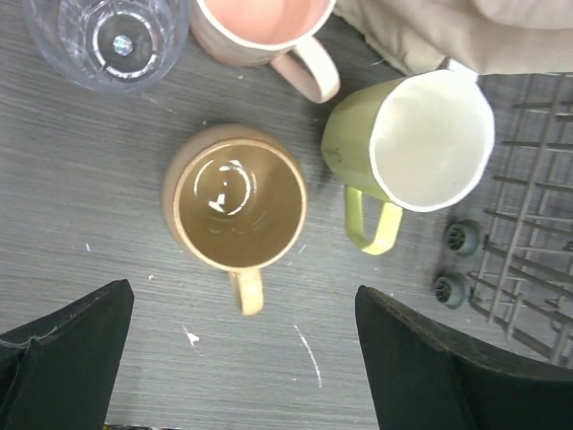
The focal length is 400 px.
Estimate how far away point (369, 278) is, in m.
0.381
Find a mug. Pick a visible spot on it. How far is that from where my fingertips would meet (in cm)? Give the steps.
Where the fingertips would meet: pixel (242, 290), depth ≈ 14.9 cm
Mug: pixel (233, 192), depth ≈ 32.2 cm
Forward = object depth - fingertip depth = 32.2 - 14.9 = 17.3 cm
Right of the fingertips ≈ -0.9 cm
Down from the fingertips ≈ -6.0 cm
Straight-line distance = √(forward² + right² + down²) = √(17.3² + (-0.9)² + (-6.0)²) = 18.3 cm
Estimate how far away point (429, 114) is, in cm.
27.7
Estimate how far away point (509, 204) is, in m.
0.387
